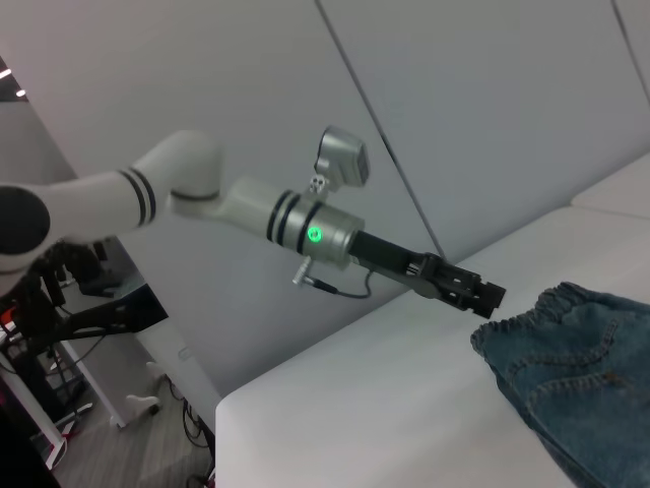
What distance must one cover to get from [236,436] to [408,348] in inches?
9.34

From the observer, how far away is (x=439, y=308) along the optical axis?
80.1 cm

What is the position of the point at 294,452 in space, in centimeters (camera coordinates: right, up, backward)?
(-3.9, -21.8, -64.9)

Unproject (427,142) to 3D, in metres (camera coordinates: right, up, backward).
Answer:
(0.136, 0.146, -0.877)

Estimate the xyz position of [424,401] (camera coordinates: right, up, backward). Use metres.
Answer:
(0.092, -0.155, -0.615)

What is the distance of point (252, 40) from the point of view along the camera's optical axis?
31.83 inches

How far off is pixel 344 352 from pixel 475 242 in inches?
10.58

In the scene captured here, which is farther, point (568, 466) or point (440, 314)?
point (440, 314)

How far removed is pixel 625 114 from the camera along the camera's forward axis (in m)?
0.916

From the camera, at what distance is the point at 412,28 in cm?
83.8

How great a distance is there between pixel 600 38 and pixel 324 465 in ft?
2.292

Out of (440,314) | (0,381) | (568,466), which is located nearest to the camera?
(568,466)

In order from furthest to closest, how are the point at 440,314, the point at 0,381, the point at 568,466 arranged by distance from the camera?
the point at 0,381 > the point at 440,314 > the point at 568,466

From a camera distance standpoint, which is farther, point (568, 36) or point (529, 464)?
point (568, 36)

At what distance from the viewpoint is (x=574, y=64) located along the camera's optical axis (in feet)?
2.907

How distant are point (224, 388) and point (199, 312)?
12.6 cm

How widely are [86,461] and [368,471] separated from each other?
2.683 m

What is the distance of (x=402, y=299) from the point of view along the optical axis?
2.925 ft

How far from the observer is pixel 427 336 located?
743 mm

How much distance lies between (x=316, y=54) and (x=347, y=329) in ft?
1.265

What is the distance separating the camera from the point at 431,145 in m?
0.879

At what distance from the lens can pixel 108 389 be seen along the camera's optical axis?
9.509 feet

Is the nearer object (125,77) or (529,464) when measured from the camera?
(529,464)
